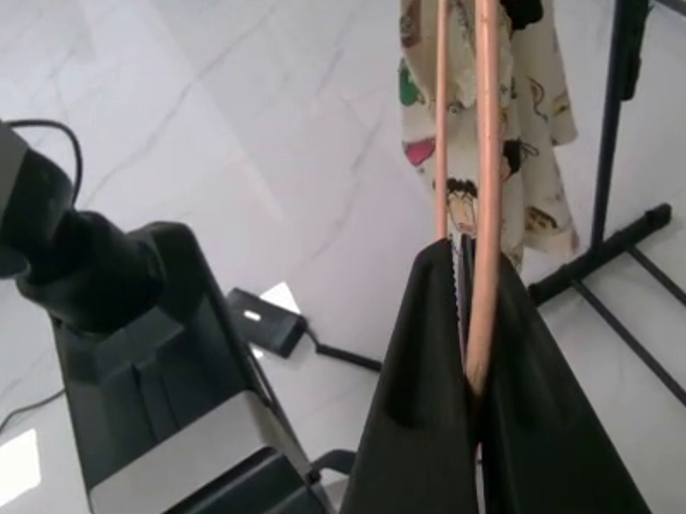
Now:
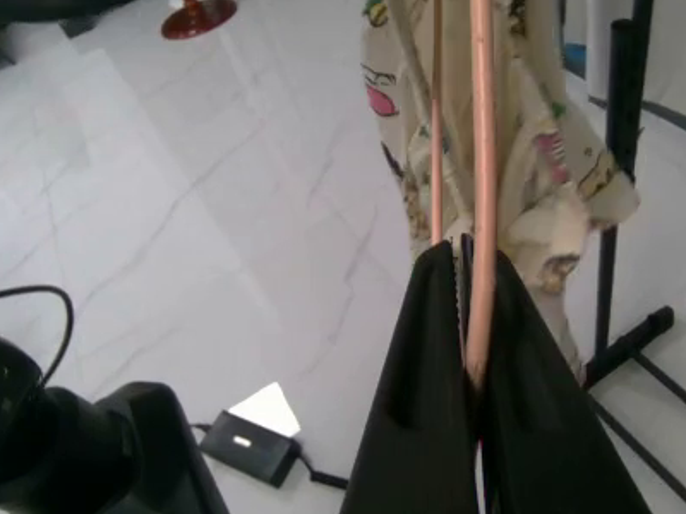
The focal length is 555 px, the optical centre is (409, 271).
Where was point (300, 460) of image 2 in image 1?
[307, 334]
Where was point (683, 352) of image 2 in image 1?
[677, 247]
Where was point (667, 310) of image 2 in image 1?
[666, 207]
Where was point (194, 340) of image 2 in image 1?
[205, 224]
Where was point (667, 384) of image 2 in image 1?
[658, 277]
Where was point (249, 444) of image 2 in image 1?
[259, 318]
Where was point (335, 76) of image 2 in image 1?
out of view
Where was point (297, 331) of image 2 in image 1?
[305, 218]
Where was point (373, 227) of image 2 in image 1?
[381, 119]
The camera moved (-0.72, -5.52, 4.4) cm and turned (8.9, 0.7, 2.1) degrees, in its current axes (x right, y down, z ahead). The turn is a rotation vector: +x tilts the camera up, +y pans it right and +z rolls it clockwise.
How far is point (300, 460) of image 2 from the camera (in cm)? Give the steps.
Same point in image 1: (307, 334)
Lens distortion: small
With the camera's turn undone = (307, 334) rotated by (-8.9, -0.7, -2.1) degrees = (301, 428)
Shift in y = 428 − 460 = -32 px
Pixels from centre = 428 − 271 = 157 px
Depth = (focal length × move down − pixels from centre × move ahead) / shift = (555 × (-5.52) − 157 × 4.4) / (-32) = (-3063.6 − 690.8) / (-32) = -3754.4 / (-32) = 117.3 cm
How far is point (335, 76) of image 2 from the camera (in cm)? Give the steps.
Same point in image 1: out of view, so can't triangulate
Depth ≈ 213.5 cm
